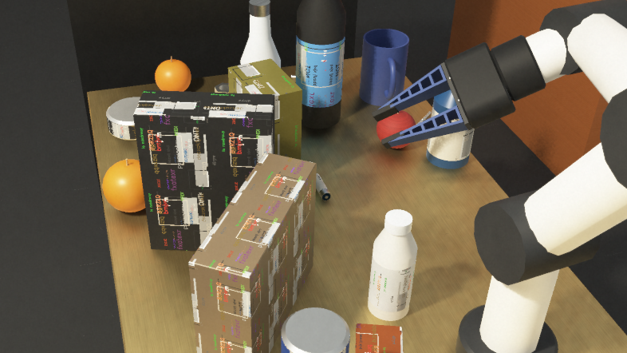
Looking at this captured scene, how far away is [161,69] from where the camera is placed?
4.206 feet

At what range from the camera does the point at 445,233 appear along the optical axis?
1.029 m

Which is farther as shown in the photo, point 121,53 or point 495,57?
point 121,53

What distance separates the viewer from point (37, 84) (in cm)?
254.3

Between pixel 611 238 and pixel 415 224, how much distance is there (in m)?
1.126

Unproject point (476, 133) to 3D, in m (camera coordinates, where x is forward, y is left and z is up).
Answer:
(2.362, -0.508, 0.133)

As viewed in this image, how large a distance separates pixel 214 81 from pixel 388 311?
0.634 m

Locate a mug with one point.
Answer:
(383,65)

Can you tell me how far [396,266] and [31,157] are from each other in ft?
5.376

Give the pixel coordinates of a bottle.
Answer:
(392, 267)

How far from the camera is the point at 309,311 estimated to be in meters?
0.737

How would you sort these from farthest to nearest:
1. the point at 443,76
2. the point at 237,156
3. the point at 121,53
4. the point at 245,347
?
the point at 121,53
the point at 443,76
the point at 237,156
the point at 245,347

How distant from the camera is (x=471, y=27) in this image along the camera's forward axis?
2.518 metres

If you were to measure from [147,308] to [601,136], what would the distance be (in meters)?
0.562

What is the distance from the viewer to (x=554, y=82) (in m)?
2.118

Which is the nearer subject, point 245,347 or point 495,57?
point 245,347

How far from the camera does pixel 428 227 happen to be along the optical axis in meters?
1.039

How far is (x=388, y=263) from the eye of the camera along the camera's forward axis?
0.844 meters

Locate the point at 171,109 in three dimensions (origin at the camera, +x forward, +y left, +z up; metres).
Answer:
(0.875, 0.165, 0.078)

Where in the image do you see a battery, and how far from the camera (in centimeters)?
(322, 188), 108.0 centimeters
